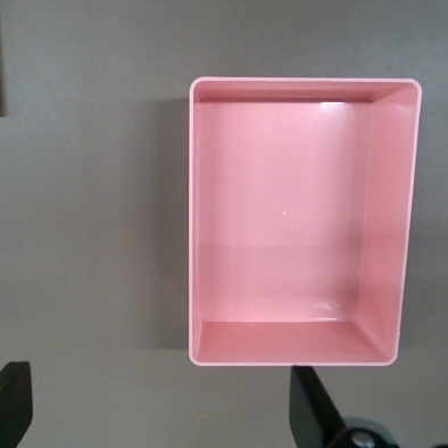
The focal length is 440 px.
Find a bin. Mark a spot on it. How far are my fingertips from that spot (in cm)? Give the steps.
Where the fingertips would meet: at (164, 373), depth ≈ 16.4 cm
Bin: at (191, 223), depth ≈ 47.8 cm
Ahead = object depth - fingertip depth = 47.8 - 16.4 = 31.4 cm
Right of the fingertips ≈ 0.8 cm
Down from the fingertips ≈ -4.9 cm
Straight-line distance = √(ahead² + right² + down²) = √(31.4² + 0.8² + (-4.9)²) = 31.8 cm
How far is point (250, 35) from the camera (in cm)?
53.9
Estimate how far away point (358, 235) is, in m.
0.584
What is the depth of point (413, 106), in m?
0.462
